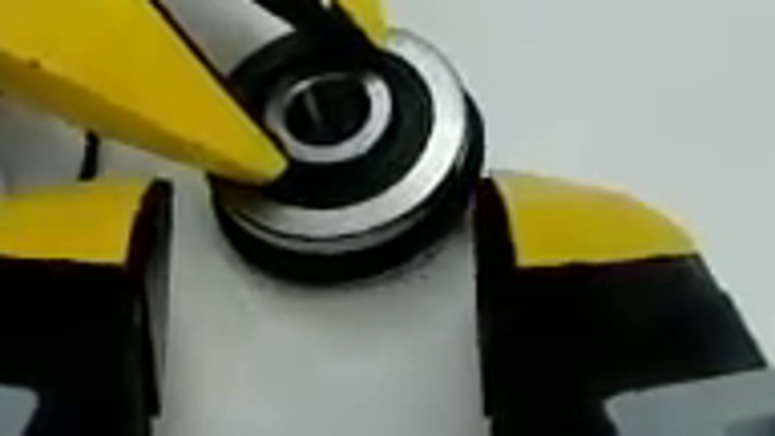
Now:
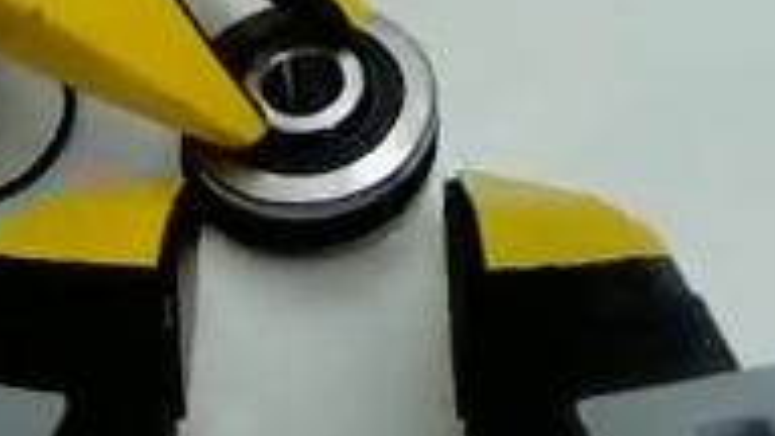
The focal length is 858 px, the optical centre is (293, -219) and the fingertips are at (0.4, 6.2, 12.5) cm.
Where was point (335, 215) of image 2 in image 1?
[365, 247]
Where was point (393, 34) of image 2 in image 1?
[420, 51]
